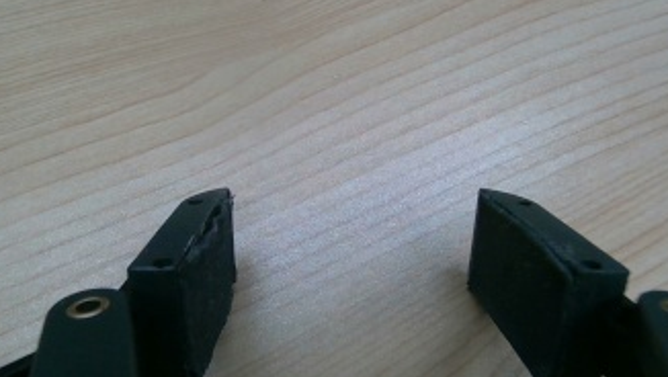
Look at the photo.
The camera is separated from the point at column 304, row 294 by 10.4 cm.
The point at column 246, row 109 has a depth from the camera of 13.3 cm.
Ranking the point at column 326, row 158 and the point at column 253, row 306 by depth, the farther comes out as the point at column 326, row 158.
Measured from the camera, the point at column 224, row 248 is 8.5 cm away.
